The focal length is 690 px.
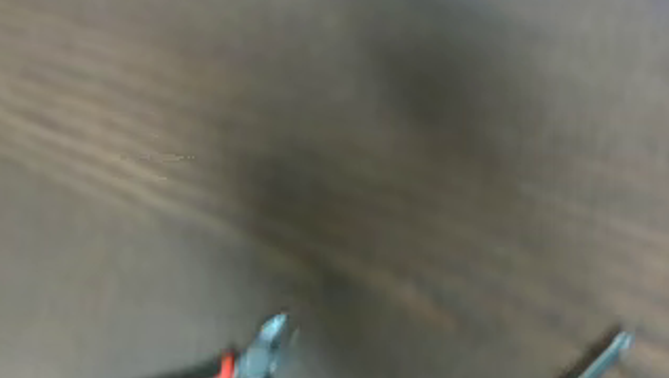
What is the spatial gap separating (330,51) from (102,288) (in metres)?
0.152

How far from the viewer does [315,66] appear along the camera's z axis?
1.074 ft

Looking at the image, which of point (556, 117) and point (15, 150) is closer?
point (15, 150)

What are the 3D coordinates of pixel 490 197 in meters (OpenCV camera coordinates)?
(0.068, 0.004, 0.314)

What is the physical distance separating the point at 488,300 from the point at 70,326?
17.8cm

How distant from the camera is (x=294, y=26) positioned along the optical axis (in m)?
0.334

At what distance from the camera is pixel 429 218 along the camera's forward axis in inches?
12.12

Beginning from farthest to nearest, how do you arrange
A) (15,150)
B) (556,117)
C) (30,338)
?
1. (556,117)
2. (15,150)
3. (30,338)

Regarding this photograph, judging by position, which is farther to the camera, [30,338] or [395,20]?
[395,20]

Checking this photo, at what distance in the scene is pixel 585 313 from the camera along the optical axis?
0.300m

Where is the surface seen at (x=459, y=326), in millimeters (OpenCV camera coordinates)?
(51, 58, 293)

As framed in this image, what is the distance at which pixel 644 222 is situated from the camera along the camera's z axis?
316mm

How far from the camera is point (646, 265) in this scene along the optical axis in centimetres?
31.0

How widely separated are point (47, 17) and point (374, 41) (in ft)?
0.522

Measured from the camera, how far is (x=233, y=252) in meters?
0.295

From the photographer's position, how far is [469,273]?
0.301m

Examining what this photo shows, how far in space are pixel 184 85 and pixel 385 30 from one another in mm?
99

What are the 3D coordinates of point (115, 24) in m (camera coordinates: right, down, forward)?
(-0.107, -0.080, 0.327)

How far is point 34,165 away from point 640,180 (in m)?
0.272

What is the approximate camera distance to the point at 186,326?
28.3 cm

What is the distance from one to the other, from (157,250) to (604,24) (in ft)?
0.776

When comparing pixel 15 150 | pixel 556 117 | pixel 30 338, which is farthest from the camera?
pixel 556 117

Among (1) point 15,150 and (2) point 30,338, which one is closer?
(2) point 30,338
